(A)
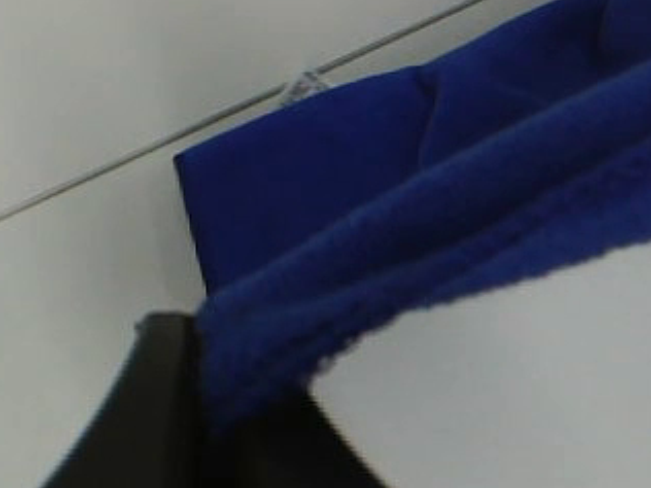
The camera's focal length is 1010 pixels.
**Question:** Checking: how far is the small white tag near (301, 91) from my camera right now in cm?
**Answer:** 47.7

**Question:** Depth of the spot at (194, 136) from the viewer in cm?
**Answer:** 46.8

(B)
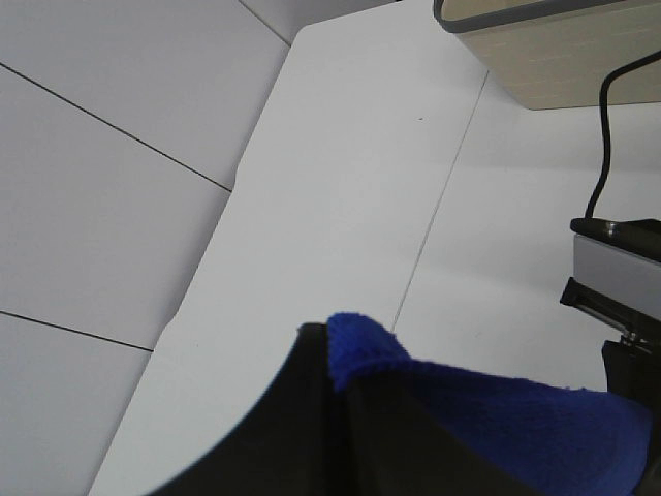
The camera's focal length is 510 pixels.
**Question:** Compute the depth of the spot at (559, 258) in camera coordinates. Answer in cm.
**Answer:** 60.9

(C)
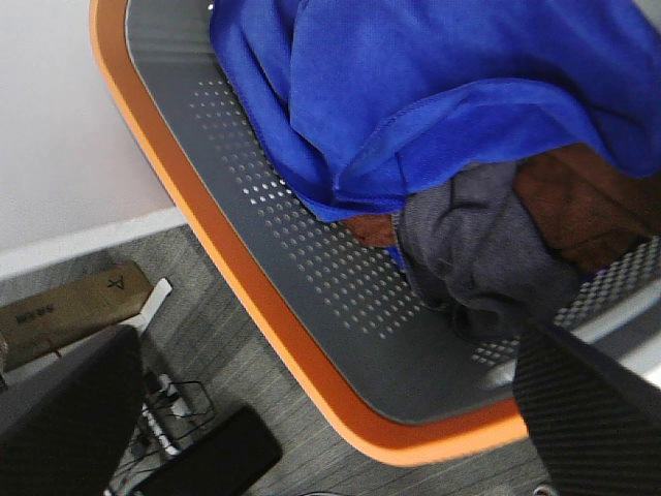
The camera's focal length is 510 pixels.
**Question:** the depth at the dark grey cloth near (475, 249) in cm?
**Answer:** 35.6

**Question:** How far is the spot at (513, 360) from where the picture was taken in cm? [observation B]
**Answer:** 59.8

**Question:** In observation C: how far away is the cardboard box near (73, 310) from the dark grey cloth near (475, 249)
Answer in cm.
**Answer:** 187.7

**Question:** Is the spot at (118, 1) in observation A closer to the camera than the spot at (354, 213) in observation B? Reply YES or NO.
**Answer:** YES.

